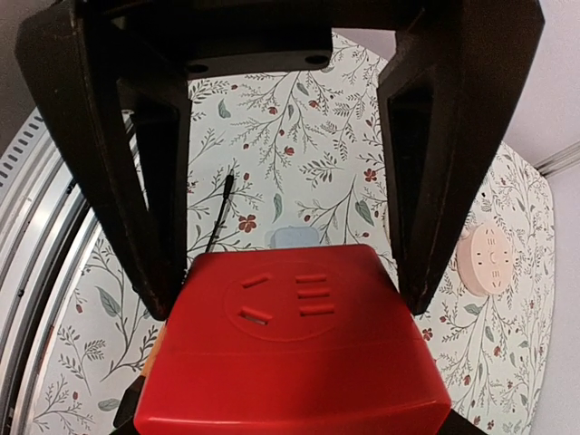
Q1. What's the camera's distance to the pink round socket at [489, 258]?
[A] 3.1 inches
[B] 14.0 inches
[C] 1.5 inches
[D] 6.6 inches
A1. B

Q2. What's the camera's distance to the spot at [363, 299]?
[A] 11.6 inches
[B] 23.6 inches
[C] 5.7 inches
[D] 2.8 inches
A2. D

Q3. What's the camera's distance to the red cube at [299, 362]?
[A] 8.1 inches
[B] 1.1 inches
[C] 4.2 inches
[D] 2.1 inches
A3. D

Q4. What's the camera's distance to the spot at [227, 106]?
[A] 13.4 inches
[B] 27.4 inches
[C] 114.1 inches
[D] 55.9 inches
A4. A

Q5. What's the camera's distance to the spot at [206, 101]?
[A] 23.8 inches
[B] 42.7 inches
[C] 76.9 inches
[D] 13.2 inches
A5. D

